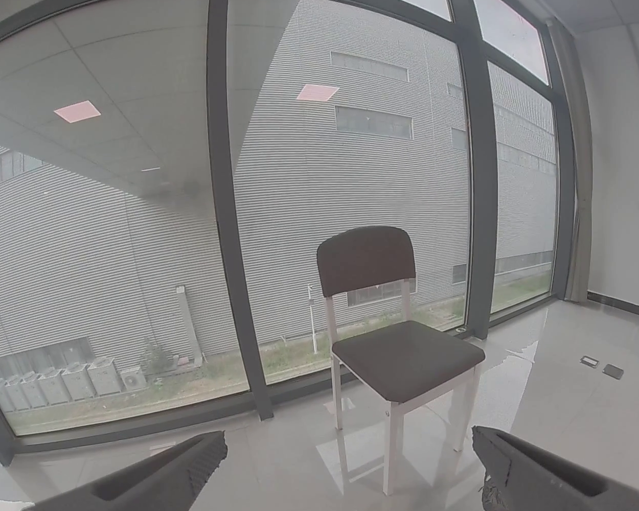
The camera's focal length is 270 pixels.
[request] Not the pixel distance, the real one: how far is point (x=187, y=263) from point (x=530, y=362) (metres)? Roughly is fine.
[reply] 1.90
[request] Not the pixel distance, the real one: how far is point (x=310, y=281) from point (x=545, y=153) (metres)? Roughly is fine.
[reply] 2.46
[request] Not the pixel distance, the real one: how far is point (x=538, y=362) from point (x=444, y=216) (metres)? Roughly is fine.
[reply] 1.06
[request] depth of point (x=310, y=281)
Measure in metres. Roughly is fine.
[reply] 1.25
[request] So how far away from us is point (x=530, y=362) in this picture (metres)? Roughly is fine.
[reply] 1.20
